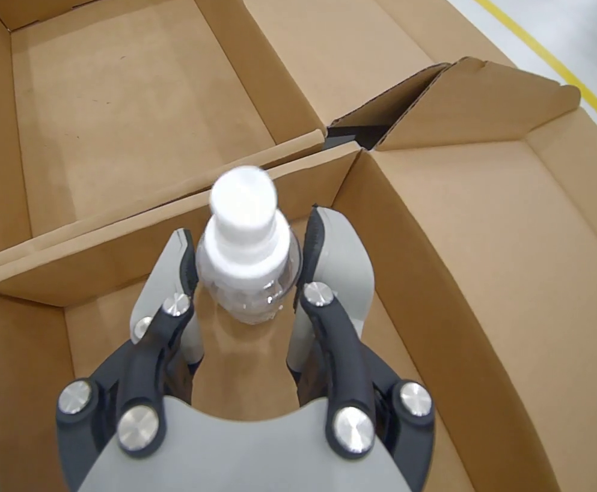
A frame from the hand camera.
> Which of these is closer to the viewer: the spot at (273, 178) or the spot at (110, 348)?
The spot at (273, 178).
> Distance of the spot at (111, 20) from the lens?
Roughly 26.1 cm.
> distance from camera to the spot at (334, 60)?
Roughly 20.2 cm.
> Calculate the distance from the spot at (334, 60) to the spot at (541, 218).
Roughly 18.6 cm.
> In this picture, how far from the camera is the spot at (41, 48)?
Roughly 24.3 cm.
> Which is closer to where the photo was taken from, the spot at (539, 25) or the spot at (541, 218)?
The spot at (541, 218).
